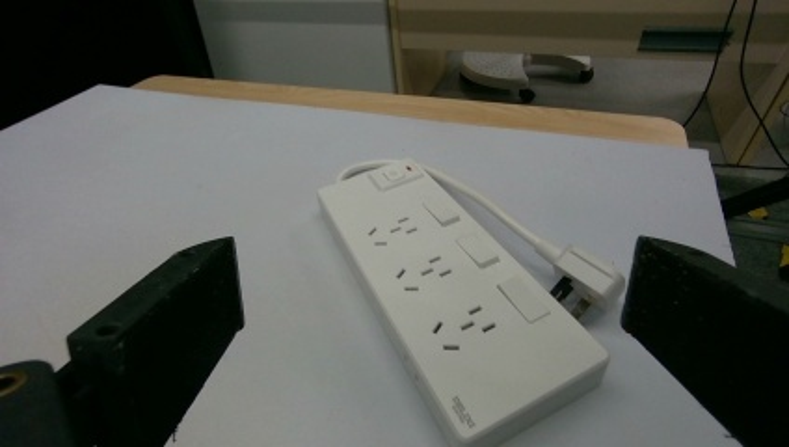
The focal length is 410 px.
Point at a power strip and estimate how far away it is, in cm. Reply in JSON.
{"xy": [503, 358], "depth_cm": 19.8}
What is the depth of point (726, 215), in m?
1.110
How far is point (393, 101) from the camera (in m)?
0.529
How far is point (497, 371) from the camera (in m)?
0.193
